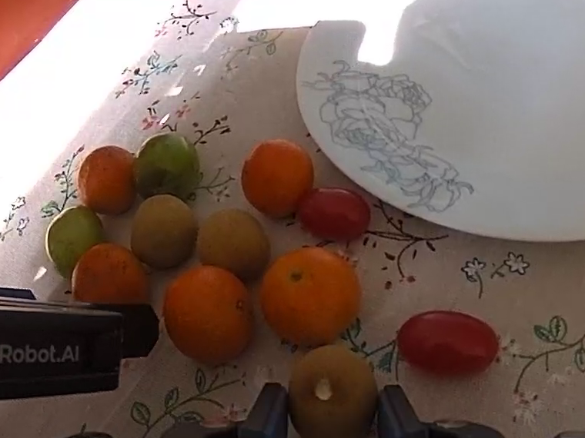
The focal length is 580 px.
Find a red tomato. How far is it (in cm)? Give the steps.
Pixel: (442, 342)
Edges: (397, 343), (498, 343)
Size in the image = 498 - 397 = 101 px
Physical size ≈ 3.1 cm
Depth = focal length * physical size / size in the image = 580 * 3.1 / 101 = 17.8 cm
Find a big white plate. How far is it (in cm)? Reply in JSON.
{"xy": [536, 88], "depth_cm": 23.0}
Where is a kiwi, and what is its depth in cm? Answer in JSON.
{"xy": [232, 241], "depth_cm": 20.3}
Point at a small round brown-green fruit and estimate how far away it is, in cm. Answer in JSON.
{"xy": [335, 390], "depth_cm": 14.0}
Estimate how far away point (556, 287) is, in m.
0.186
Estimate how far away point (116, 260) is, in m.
0.206
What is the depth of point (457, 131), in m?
0.225
